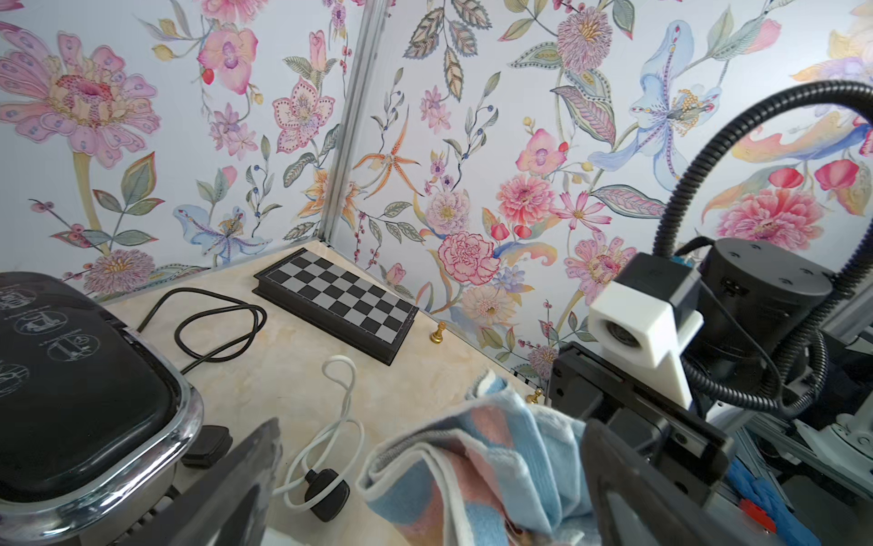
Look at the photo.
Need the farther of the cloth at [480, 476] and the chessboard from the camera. The chessboard is further away.
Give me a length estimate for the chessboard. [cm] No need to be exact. I'd put the chessboard at 32 cm.
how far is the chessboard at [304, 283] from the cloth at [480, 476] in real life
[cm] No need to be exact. Around 59 cm, point to point.
